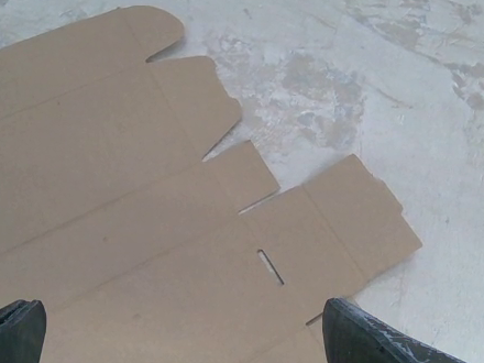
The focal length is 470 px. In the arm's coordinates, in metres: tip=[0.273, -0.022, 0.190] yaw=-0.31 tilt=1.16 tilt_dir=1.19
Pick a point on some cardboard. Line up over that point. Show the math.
Cardboard: pixel (61, 191)
Where the gripper would land: (151, 352)
Offset right in the picture ≈ -0.067 m
Offset up in the picture ≈ 0.109 m
Picture right, in the arm's axes = (cos(yaw), sin(yaw)) = (cos(-0.31), sin(-0.31)) = (0.952, -0.305)
Picture up, in the arm's axes = (-sin(yaw), cos(yaw)) = (0.305, 0.952)
Move = offset right × picture right + offset up × picture up = -0.067 × (0.952, -0.305) + 0.109 × (0.305, 0.952) = (-0.031, 0.124) m
Target = tip + move = (0.273, -0.022) + (-0.031, 0.124) = (0.242, 0.102) m
Length of the move = √((-0.031)² + 0.124²) = 0.128 m
Lined up before the move (within 0.02 m)? 0.128 ≥ 0.02, so no
